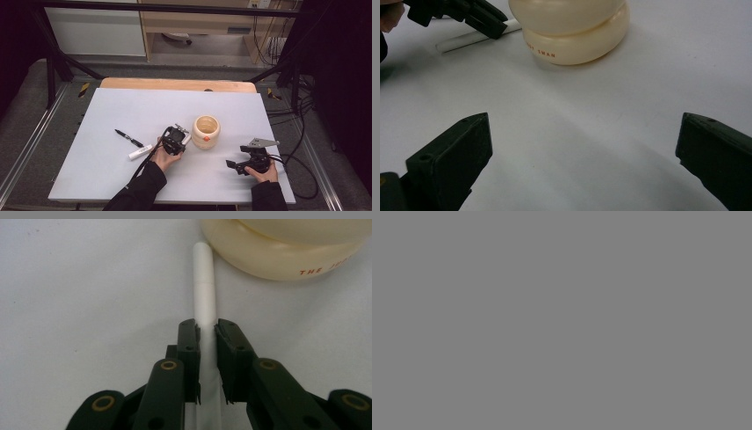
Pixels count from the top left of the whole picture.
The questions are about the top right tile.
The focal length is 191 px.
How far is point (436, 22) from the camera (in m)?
0.301
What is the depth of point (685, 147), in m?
0.077
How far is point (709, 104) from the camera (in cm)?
13.0
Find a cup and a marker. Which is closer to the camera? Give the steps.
Cup: at (573, 30), depth: about 14.1 cm
Marker: at (474, 39), depth: about 23.4 cm
Depths: 14.1 < 23.4
Answer: cup
